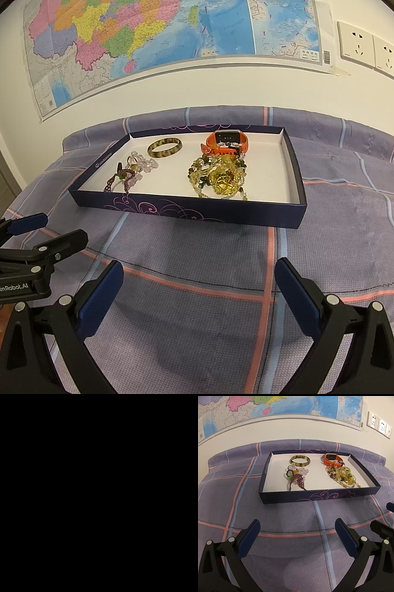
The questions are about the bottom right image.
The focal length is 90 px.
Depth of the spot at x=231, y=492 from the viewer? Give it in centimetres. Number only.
18.6
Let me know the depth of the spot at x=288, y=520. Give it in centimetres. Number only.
15.1
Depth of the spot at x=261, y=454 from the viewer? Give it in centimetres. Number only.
33.8
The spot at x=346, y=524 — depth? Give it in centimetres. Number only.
14.4
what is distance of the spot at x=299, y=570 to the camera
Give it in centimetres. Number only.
9.5
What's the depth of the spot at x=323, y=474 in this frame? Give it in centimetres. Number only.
23.6
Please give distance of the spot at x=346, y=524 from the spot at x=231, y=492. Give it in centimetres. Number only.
25.7
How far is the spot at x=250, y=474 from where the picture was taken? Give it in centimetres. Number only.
23.4
